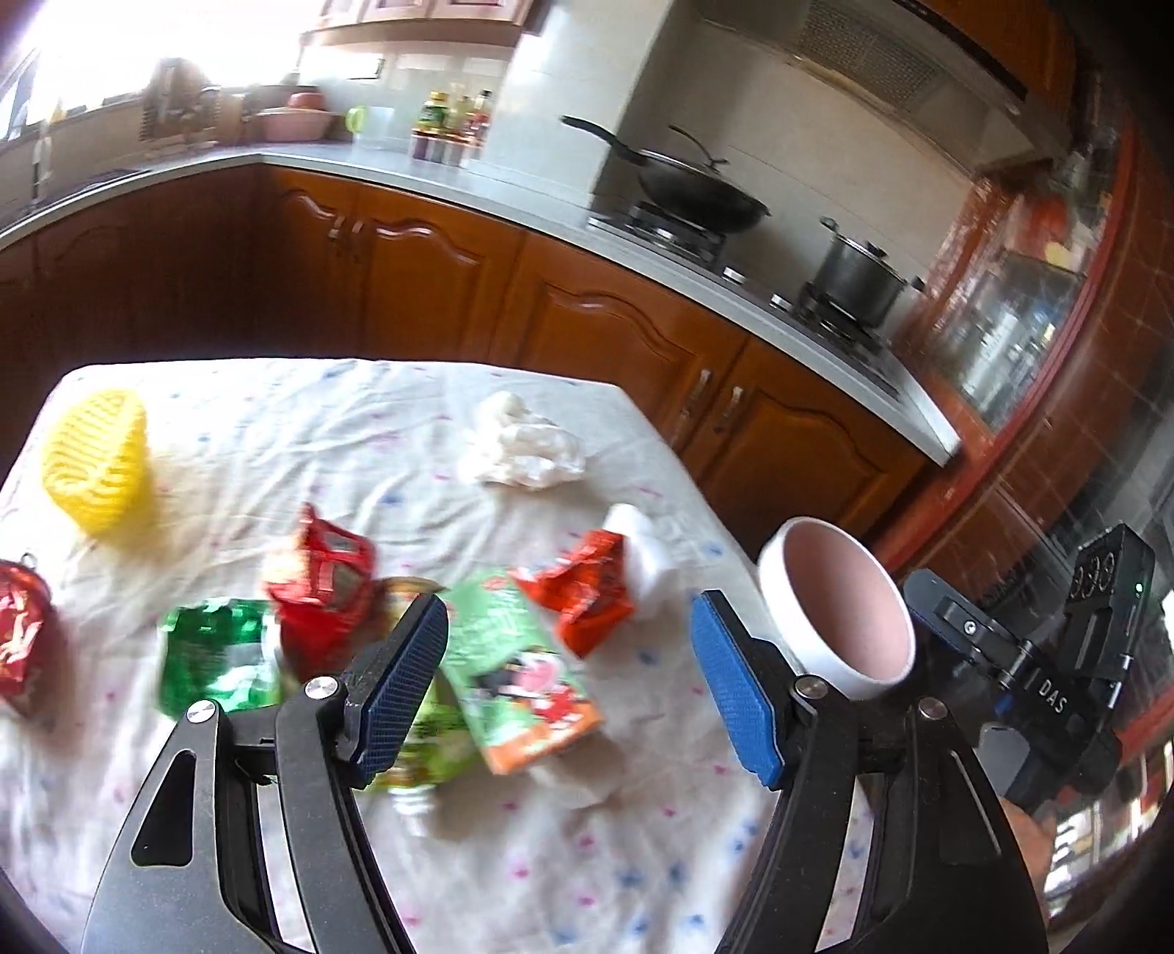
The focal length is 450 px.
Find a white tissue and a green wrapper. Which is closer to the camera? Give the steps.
White tissue: pixel (515, 445), depth ≈ 33.1 cm
Green wrapper: pixel (221, 643), depth ≈ 17.0 cm
Compare the depths: 17.0 < 33.1
Closer: green wrapper
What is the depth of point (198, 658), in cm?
15.6
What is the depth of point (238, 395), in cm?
32.1
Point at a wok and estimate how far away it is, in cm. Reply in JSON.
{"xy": [695, 194], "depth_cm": 77.7}
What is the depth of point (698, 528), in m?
0.39
